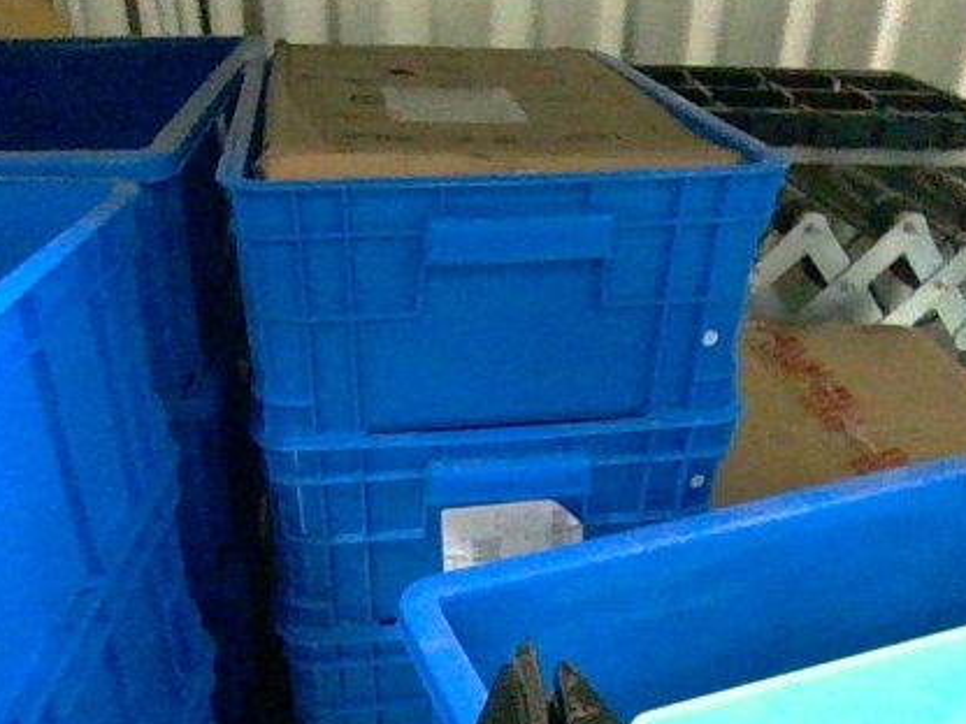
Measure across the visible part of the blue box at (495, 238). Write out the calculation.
True span ≈ 30.2 cm
Edge pixels: (240, 255), (766, 220)
Span in the image = √((766 − 240)² + (255 − 220)²) = 527 px
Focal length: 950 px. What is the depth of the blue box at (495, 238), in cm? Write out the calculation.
Distance from the camera = focal length × true span ÷ span in the image = 950 × 30.2 ÷ 527 = 54.4 cm
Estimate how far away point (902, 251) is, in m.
1.059
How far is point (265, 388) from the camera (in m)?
0.553
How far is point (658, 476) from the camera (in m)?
0.624
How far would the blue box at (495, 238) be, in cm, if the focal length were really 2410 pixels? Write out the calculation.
Distance from the camera = focal length × true span ÷ span in the image = 2410 × 30.2 ÷ 527 = 138.1 cm
